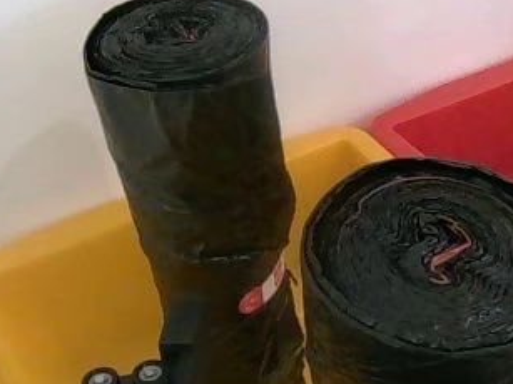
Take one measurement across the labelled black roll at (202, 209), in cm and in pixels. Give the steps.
True size ≈ 4.6 cm
Endpoints: (133, 220), (293, 195)
Size in pixels = √((293 - 133)² + (220 - 195)²) = 162 px
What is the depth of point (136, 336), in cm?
27.0
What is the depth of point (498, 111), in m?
0.33
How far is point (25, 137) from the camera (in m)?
0.22
